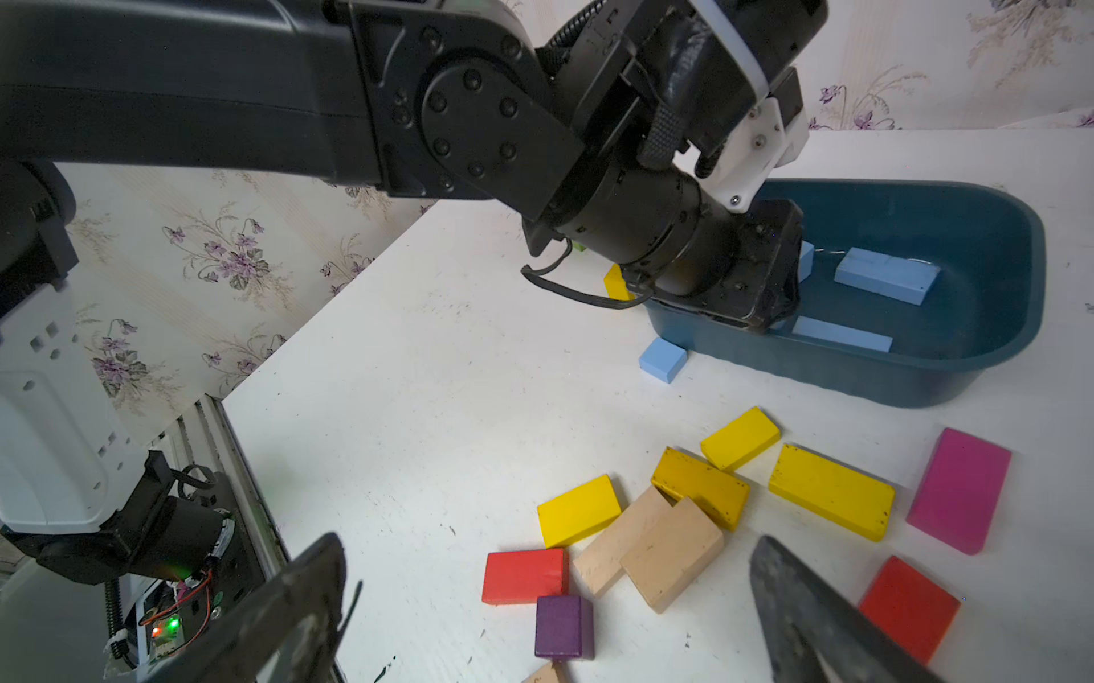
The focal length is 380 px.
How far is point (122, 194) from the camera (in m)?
0.50
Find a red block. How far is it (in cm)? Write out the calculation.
Pixel: (526, 575)
Opposite edges: (484, 580), (568, 573)
Span in the image = sqrt((568 - 484)^2 + (580 - 573)^2) = 84 px
True span: about 6.2 cm
Depth = focal length * true span / span in the image = 380 * 6.2 / 84 = 28.0 cm
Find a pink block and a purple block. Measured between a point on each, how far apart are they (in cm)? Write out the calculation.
Pink block: pixel (955, 501), depth: about 21.6 cm
Purple block: pixel (564, 613), depth: about 23.8 cm
Offset in the image plane: about 23.2 cm
Depth offset = 23.8 - 21.6 = 2.2 cm
Straight-line distance = sqrt(offset in the image plane^2 + depth offset^2) = sqrt(23.2^2 + 2.2^2) = 23.3 cm
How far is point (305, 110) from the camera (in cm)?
13.8
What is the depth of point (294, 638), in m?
0.08
